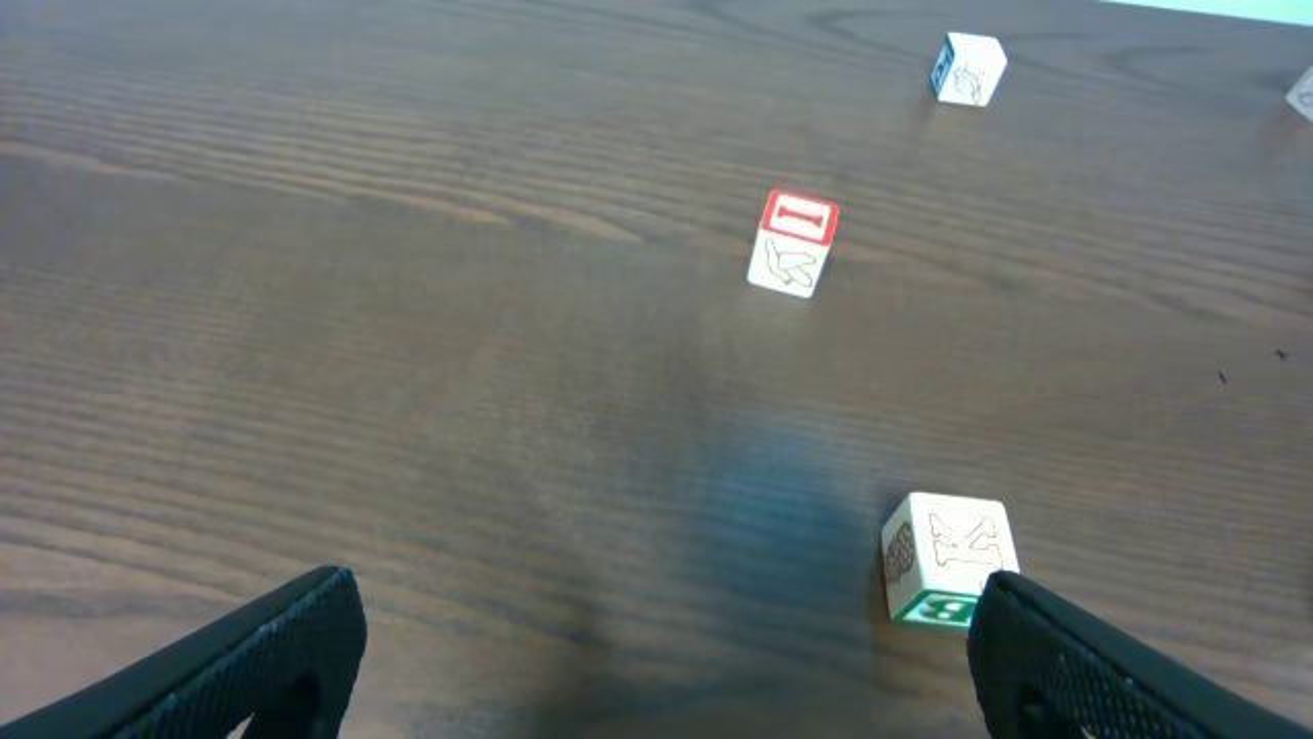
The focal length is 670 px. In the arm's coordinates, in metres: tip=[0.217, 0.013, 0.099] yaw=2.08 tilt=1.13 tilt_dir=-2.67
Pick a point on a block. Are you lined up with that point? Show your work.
Block: at (946, 536)
Spot straight below the gripper: below the image
Offset right in the image ≈ 0.092 m
Offset up in the image ≈ 0.052 m
Image right, in the arm's axes = (cos(yaw), sin(yaw)) = (cos(2.08), sin(2.08)) = (-0.487, 0.873)
Image up, in the arm's axes = (-sin(yaw), cos(yaw)) = (-0.873, -0.487)
Move = offset right × image right + offset up × image up = 0.092 × (-0.487, 0.873) + 0.052 × (-0.873, -0.487) = (-0.090, 0.055) m
Target = tip + move = (0.217, 0.013) + (-0.090, 0.055) = (0.127, 0.068) m
Length of the move = √((-0.090)² + 0.055²) = 0.105 m
Lined up (within 0.02 m)? 0.105 ≥ 0.02, so no
